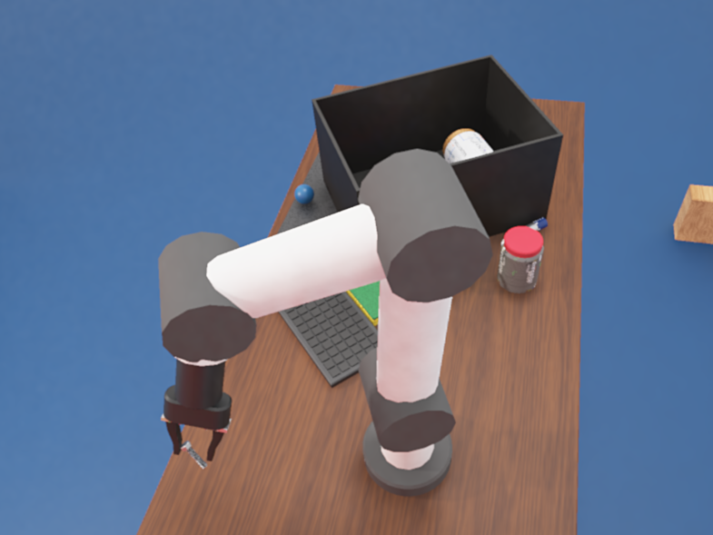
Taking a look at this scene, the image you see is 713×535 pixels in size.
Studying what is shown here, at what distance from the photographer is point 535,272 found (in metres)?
1.208

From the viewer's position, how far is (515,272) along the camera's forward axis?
3.939 feet

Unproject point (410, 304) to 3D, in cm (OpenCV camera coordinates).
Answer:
(5.7, 4.0, 70.2)

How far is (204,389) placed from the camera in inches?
31.99

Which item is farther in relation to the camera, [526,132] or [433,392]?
[526,132]

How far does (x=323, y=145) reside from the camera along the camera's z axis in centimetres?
135.3

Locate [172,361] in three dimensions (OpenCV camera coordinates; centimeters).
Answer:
(-63.6, 32.6, 226.3)

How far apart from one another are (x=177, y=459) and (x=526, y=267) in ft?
2.254

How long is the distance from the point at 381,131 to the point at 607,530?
124.6 centimetres

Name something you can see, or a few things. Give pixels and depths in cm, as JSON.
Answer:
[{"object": "ball", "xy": [304, 193], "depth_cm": 142.3}, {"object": "jar", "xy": [519, 259], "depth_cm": 117.7}]

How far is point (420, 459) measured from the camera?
0.981m

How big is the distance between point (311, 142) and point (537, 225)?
58.9 cm

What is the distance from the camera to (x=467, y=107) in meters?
1.471

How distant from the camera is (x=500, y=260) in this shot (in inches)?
48.02

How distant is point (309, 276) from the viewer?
68.4cm

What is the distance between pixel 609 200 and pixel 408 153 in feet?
7.175

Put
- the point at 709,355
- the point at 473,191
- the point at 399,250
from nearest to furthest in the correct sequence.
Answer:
the point at 399,250 → the point at 473,191 → the point at 709,355

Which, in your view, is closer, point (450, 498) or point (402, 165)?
point (402, 165)
